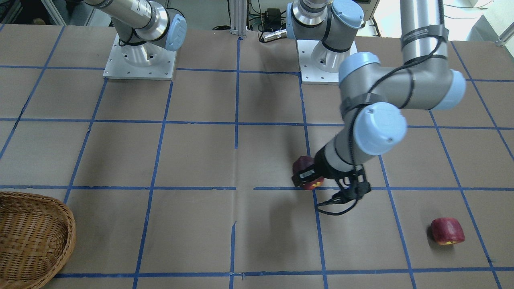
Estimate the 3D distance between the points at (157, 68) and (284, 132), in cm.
54.8
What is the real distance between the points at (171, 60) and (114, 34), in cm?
28.5
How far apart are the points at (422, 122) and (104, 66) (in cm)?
120.0
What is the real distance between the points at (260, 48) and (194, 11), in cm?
145.8
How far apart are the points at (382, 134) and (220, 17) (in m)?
2.190
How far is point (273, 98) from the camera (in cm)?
103.7
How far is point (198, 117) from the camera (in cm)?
97.9
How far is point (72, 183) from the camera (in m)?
0.835
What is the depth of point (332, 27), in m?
0.946
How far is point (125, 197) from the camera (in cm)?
82.5
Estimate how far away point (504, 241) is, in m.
0.809
